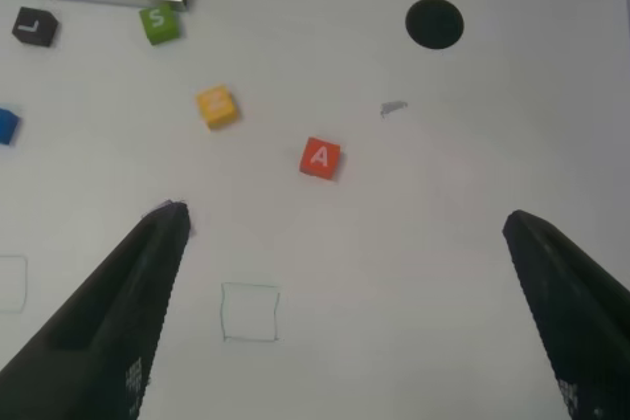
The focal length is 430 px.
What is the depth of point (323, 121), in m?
0.411
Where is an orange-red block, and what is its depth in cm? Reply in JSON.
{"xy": [320, 157], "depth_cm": 38.8}
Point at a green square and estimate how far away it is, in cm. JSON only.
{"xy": [159, 20], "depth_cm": 40.8}
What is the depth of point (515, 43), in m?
0.431
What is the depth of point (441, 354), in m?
0.372
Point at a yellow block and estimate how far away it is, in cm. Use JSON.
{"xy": [217, 107], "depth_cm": 39.5}
